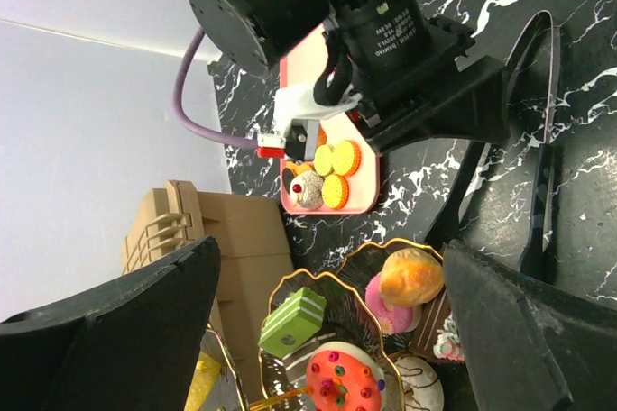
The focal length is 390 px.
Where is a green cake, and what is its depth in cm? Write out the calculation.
Position in the image: (291, 325)
Edge pixels: (264, 349), (322, 297)
Apparent size = √((322 - 264)² + (349 - 297)²) = 78 px
Physical size ≈ 7.3 cm
Distance from the camera = focal length · physical size / apparent size = 390 · 7.3 / 78 = 36.5 cm
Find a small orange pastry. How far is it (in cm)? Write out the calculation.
Position in the image: (334, 186)
Edge pixels: (335, 175), (335, 209)
Apparent size = 209 - 175 = 34 px
Physical size ≈ 4.7 cm
Distance from the camera = focal length · physical size / apparent size = 390 · 4.7 / 34 = 53.9 cm
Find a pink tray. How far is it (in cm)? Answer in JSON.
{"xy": [302, 66], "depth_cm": 61.8}
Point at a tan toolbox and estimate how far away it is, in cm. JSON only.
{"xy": [182, 213], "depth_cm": 52.3}
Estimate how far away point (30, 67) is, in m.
0.71
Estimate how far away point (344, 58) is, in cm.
25.9
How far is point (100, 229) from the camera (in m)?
0.69
